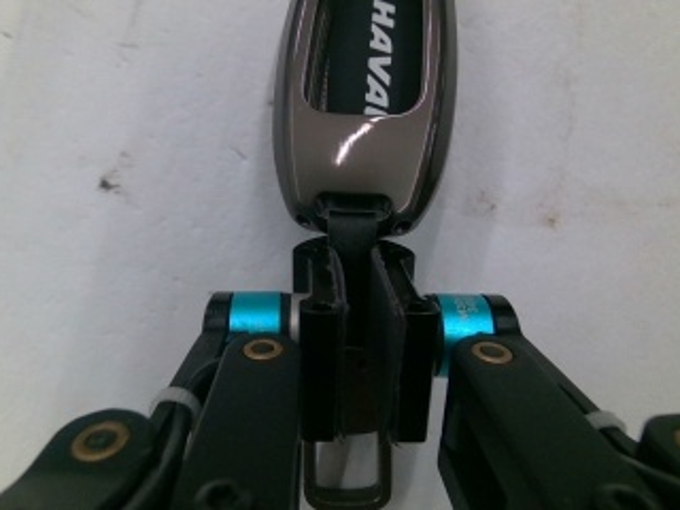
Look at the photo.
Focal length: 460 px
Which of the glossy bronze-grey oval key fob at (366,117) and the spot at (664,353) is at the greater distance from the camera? spot at (664,353)
